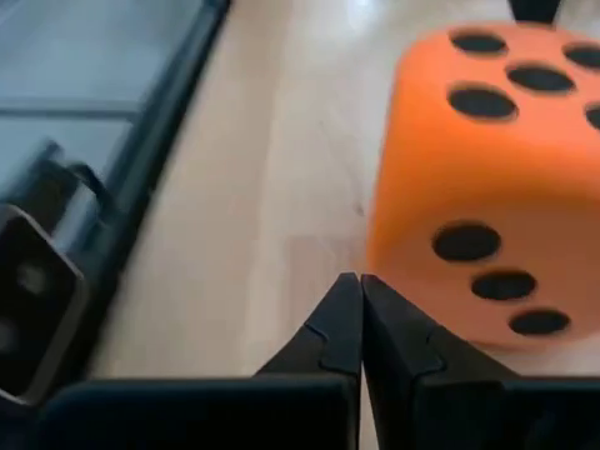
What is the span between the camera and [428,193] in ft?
0.306

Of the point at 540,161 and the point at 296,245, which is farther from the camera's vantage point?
the point at 296,245

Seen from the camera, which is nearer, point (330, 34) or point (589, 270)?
point (589, 270)

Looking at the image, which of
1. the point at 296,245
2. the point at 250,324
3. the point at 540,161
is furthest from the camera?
the point at 296,245

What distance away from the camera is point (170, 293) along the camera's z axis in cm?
16.1

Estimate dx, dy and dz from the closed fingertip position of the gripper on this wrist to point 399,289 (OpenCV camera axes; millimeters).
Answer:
(12, 1, 9)

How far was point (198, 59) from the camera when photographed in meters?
0.282

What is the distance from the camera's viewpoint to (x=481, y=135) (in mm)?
88

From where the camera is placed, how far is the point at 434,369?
0.060 metres

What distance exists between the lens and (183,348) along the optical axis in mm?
146

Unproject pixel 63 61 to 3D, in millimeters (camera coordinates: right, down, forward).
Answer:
(-1059, -732, 1871)

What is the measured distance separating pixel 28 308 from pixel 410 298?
11.1 centimetres

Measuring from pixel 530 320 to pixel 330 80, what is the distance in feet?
0.641

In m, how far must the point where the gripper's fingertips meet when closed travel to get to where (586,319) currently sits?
0.067

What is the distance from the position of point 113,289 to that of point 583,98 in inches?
6.63

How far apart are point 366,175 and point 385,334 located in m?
0.134

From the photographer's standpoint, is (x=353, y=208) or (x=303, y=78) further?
(x=303, y=78)

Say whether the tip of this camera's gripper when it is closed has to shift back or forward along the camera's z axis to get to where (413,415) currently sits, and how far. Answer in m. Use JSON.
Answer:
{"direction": "back", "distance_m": 0.045}

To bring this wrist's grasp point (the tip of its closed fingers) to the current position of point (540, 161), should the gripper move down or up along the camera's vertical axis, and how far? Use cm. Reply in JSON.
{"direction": "up", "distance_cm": 3.1}

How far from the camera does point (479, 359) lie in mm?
62

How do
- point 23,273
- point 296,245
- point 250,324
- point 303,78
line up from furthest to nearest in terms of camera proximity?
1. point 303,78
2. point 296,245
3. point 250,324
4. point 23,273

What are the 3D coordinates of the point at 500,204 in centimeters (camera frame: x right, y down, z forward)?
(4.5, -0.5, 8.8)

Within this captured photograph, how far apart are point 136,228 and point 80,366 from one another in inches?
2.48

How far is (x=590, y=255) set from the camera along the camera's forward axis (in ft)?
0.305

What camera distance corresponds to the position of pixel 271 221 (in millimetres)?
183

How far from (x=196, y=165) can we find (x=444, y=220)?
0.484 feet

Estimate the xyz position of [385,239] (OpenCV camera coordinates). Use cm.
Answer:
(2.3, 0.4, 10.7)
